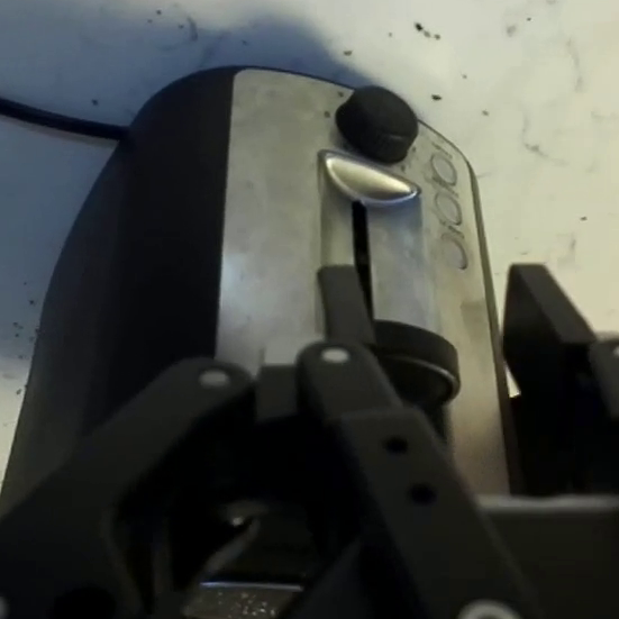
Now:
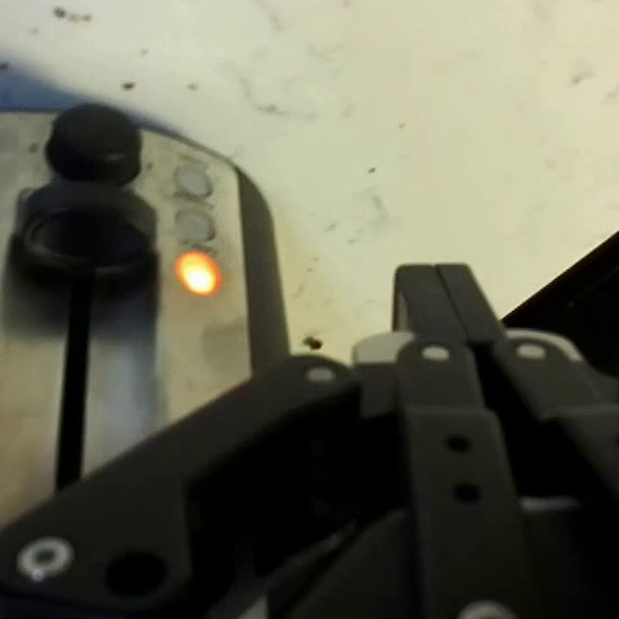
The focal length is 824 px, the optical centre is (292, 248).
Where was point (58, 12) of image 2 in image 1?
[418, 26]
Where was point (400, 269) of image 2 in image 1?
moved
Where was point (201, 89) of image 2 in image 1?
[489, 116]
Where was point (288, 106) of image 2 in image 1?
[548, 149]
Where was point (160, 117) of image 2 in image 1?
[444, 128]
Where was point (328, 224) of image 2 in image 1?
[522, 250]
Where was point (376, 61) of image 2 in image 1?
out of view
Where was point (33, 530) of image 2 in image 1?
on the gripper
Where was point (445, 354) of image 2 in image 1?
on the gripper
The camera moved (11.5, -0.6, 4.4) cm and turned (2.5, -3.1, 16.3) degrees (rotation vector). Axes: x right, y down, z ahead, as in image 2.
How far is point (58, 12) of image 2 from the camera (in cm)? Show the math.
In image 1: (418, 26)
Lens distortion: small
Without the rotation = (418, 26) rotated by (-2.5, 3.1, -16.3) degrees = (399, 30)
Shift in x = 399 − 58 = 341 px
Pixels from centre = 399 − 292 = 107 px
Depth = (focal length × move right − pixels from centre × move ahead) ÷ shift = (824 × 11.5 − 107 × 4.4) ÷ 341 = (9476 − 470.8) ÷ 341 = 9005.2 ÷ 341 = 26.4 cm
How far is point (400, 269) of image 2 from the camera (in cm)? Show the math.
In image 1: it moved, so can't triangulate
Depth by eye ≈ 16.7 cm
